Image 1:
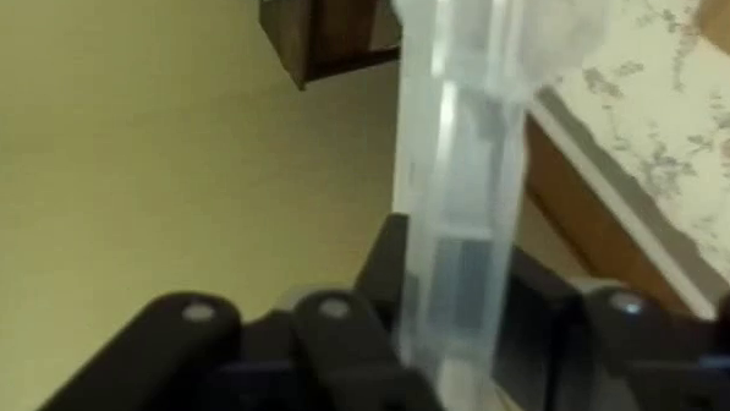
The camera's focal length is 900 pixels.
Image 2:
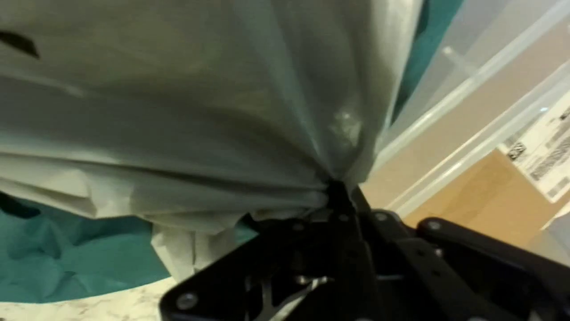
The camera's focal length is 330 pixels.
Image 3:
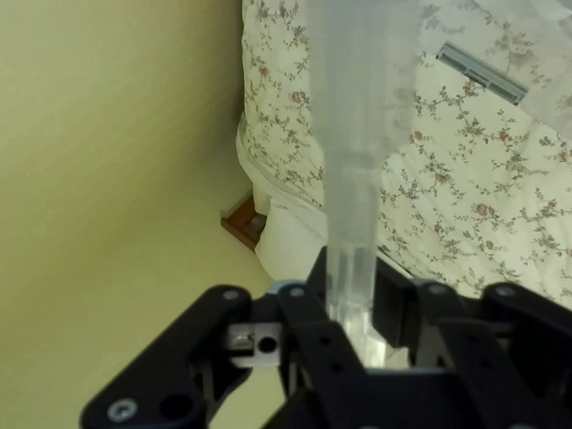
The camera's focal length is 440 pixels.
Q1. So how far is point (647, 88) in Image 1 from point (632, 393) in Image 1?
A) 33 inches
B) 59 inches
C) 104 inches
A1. A)

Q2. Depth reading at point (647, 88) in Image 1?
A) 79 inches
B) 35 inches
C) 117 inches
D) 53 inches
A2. B)

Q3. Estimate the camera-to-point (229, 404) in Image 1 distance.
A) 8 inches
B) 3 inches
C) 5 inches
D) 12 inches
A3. C)

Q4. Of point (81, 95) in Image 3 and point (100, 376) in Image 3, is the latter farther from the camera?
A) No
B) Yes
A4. B)

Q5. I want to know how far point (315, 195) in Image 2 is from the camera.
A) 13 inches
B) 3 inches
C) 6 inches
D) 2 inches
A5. C)

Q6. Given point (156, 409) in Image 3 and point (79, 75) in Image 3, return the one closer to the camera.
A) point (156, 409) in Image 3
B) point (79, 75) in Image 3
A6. A)

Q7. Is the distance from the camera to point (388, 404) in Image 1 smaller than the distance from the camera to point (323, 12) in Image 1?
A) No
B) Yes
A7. B)

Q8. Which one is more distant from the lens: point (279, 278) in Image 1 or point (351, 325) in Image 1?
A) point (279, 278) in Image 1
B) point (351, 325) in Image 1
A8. A)

